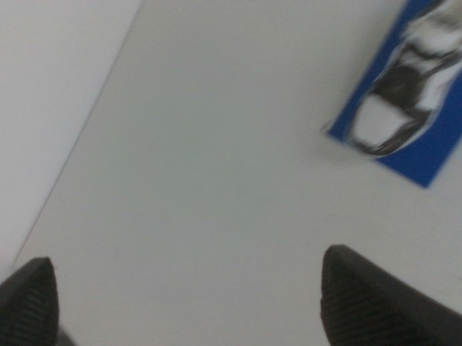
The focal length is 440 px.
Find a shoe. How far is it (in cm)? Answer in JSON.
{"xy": [442, 44], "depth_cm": 31.4}
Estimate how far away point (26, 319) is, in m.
0.097
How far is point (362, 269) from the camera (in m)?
0.100
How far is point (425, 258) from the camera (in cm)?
36.7
